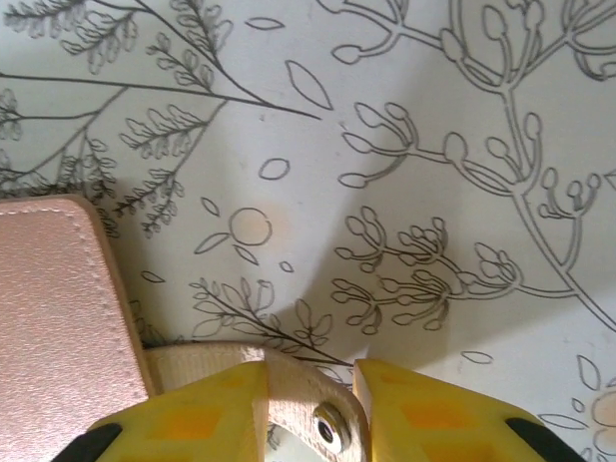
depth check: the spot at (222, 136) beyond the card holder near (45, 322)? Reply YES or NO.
NO
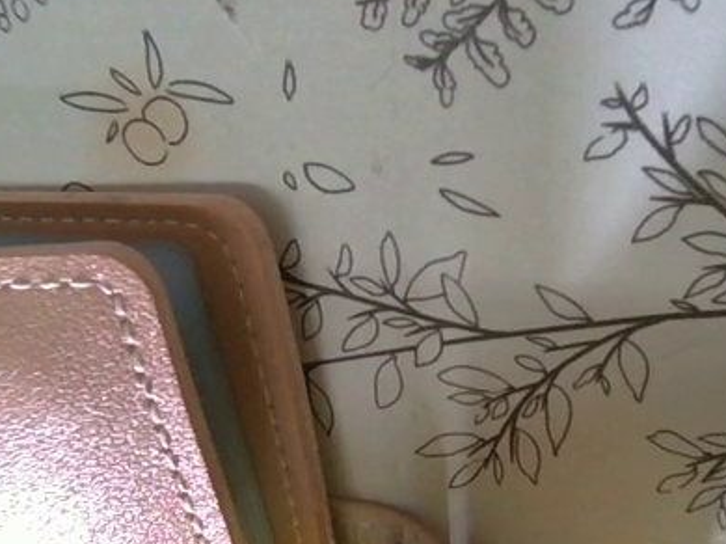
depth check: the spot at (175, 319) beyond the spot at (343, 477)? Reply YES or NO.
NO
